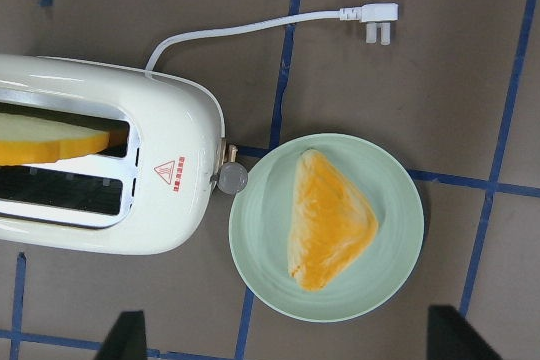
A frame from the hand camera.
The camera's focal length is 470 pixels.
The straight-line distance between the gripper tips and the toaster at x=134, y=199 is one hundred ninety-one millimetres.
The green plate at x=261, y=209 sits three hundred twenty-five millimetres from the gripper's fingertips.
